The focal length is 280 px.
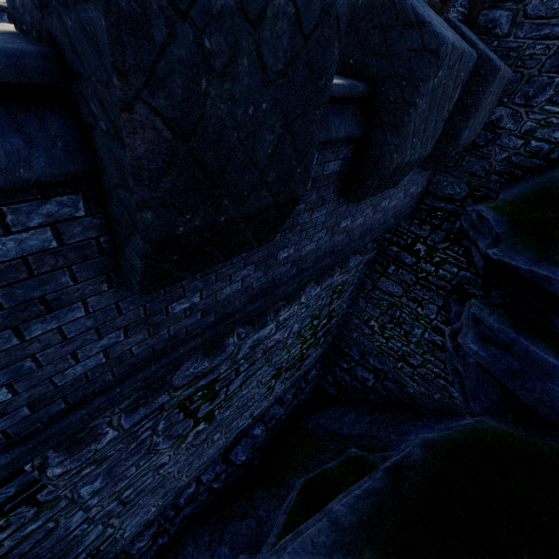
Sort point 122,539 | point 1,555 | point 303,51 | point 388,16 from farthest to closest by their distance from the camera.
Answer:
1. point 122,539
2. point 1,555
3. point 388,16
4. point 303,51

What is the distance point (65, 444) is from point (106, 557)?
6510mm

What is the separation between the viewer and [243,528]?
8.34m

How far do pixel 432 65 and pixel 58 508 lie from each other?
7.23 metres

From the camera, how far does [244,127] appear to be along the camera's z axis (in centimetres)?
149

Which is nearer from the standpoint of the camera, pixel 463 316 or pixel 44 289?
pixel 44 289

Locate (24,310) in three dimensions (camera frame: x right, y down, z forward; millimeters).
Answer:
(-1540, 188, 1690)

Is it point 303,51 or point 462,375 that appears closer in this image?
point 303,51

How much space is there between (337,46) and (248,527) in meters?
11.1

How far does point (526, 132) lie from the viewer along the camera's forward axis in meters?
5.92

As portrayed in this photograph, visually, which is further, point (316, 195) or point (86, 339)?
point (316, 195)

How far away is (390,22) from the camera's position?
2.80 meters

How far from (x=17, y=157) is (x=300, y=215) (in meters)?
2.62

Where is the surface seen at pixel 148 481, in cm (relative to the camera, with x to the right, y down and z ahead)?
(-277, 426, 588)

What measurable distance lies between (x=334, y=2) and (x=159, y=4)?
102cm

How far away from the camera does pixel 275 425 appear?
11102 millimetres

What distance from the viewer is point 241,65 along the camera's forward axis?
1287 mm

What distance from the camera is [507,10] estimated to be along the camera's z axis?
5.45 m

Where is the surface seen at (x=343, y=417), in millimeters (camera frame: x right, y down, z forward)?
(2643, 5700, 11508)

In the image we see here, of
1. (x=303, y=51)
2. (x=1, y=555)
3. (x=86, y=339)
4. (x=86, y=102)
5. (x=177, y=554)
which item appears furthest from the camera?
(x=177, y=554)

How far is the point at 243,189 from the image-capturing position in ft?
5.68

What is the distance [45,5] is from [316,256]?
3.80 metres

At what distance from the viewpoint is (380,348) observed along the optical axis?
35.8ft
